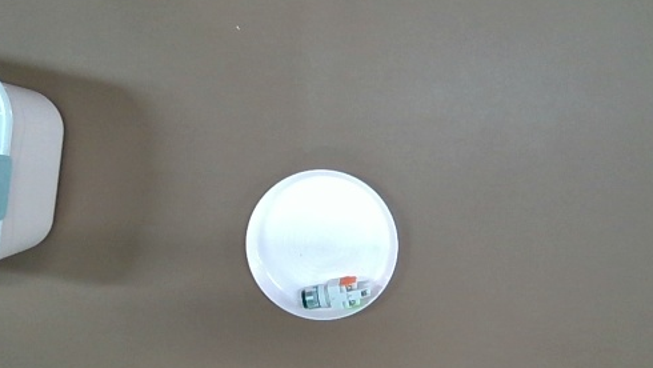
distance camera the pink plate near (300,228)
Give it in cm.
Measured from the camera, the pink plate near (300,228) is 64 centimeters away.
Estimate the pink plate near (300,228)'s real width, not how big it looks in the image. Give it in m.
From the image, the width of the pink plate near (300,228) is estimated at 0.19 meters.
